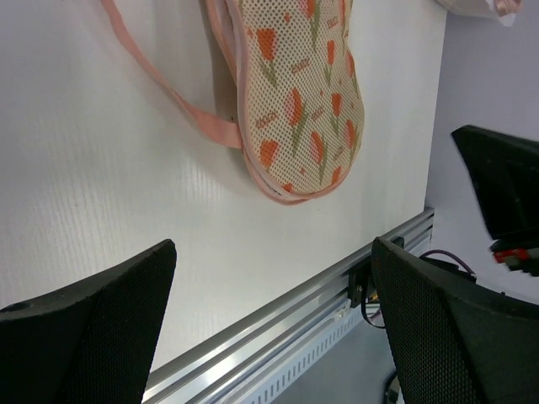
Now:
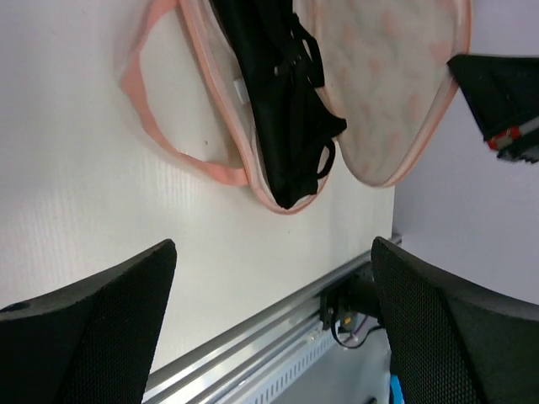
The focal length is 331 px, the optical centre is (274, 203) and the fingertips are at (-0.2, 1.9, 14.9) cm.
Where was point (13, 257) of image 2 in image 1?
[37, 248]
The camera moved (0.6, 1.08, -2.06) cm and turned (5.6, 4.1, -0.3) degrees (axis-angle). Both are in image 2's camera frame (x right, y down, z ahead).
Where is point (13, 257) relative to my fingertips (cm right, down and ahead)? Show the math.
Match in image 1: (37, 248)
Lens distortion: small
With the camera's turn undone = (37, 248) rotated by (-5.6, -4.1, 0.3) degrees = (-6, 284)
Disparity in y = 284 − 257 = 27 px
Pixels from centre = 284 − 203 = 81 px
Depth = (focal length × move down − pixels from centre × move ahead) ÷ disparity = (331 × 1.08 − 81 × (-2.06)) ÷ 27 = (357.48 − (-166.86)) ÷ 27 = 524.34 ÷ 27 = 19.4 cm
Right of the camera ≈ -15.5 cm
Down from the camera ≈ 3.2 cm
Offset = (right, down, depth) − fingertips = (-15.5, 3.2, 19.4) − (-0.2, 1.9, 14.9) = (-15.3, 1.3, 4.5) cm
Between the fingers? no
